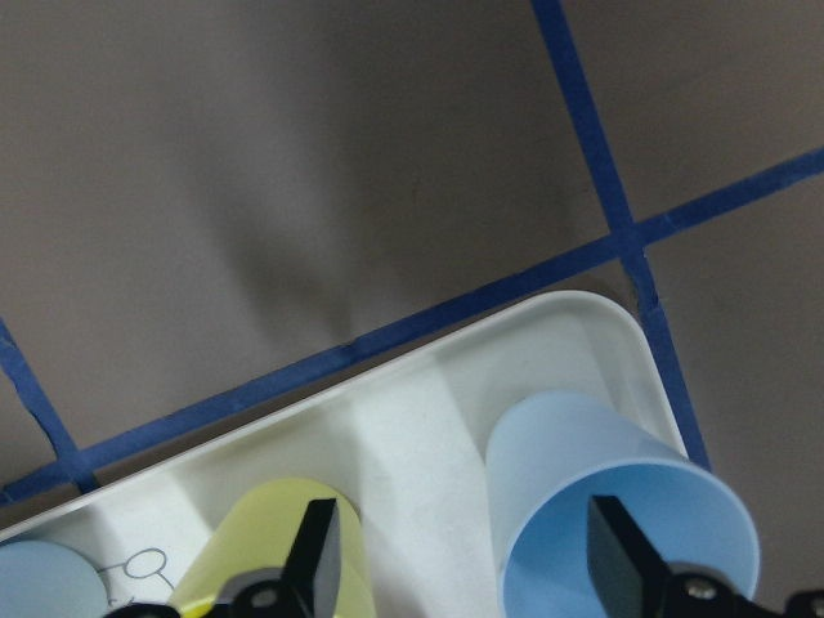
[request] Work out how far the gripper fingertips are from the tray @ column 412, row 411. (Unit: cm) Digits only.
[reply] 8.6
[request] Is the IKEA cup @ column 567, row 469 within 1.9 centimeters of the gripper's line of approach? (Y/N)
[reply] N
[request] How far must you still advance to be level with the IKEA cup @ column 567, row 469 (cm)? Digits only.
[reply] 1.0
